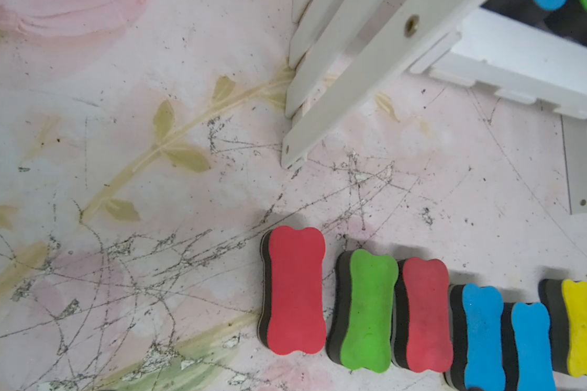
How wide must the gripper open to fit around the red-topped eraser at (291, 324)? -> about 36 mm
